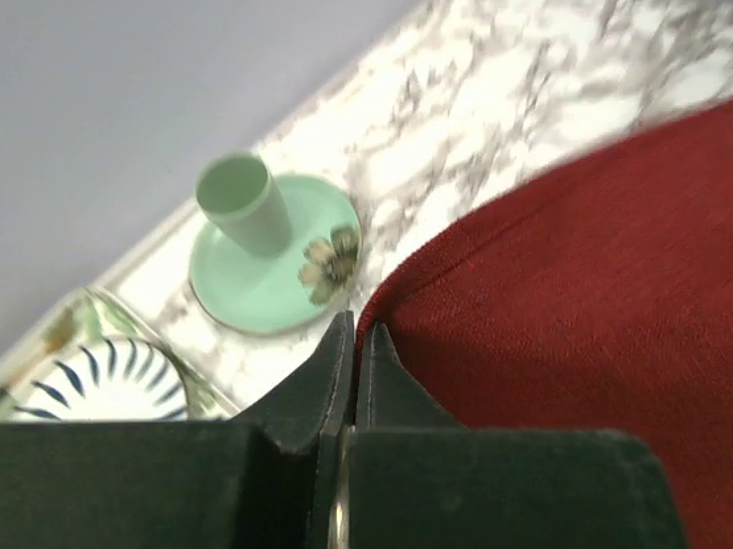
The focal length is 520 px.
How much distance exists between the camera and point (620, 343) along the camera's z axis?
17.5 centimetres

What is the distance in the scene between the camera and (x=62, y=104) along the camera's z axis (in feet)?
1.58

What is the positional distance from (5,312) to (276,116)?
0.38m

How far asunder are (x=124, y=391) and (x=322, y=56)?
0.47 metres

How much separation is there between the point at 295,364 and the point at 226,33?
1.185ft

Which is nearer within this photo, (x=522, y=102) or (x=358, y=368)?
(x=358, y=368)

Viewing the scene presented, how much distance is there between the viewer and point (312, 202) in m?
0.60

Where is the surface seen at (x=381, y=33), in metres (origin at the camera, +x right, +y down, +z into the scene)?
(0.021, -0.339, 0.720)

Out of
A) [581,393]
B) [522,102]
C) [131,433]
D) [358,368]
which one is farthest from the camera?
[522,102]

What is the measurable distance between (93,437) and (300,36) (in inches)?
26.31

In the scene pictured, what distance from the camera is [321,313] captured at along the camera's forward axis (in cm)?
55.3

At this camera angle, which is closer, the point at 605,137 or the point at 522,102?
the point at 605,137

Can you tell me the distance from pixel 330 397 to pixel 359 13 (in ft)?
2.26

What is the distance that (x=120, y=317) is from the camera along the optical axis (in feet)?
1.94

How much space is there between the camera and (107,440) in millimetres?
35

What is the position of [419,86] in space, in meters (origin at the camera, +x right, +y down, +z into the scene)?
(0.069, -0.245, 0.669)

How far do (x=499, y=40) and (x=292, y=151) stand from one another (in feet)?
1.03

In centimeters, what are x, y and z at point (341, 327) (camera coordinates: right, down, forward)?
(-0.6, 1.4, 13.7)

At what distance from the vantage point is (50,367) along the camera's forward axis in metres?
0.57

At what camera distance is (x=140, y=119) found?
548 millimetres

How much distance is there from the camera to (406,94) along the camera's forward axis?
0.67 meters

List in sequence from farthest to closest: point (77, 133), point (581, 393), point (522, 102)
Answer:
point (522, 102) > point (77, 133) > point (581, 393)

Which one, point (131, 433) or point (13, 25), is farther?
point (13, 25)
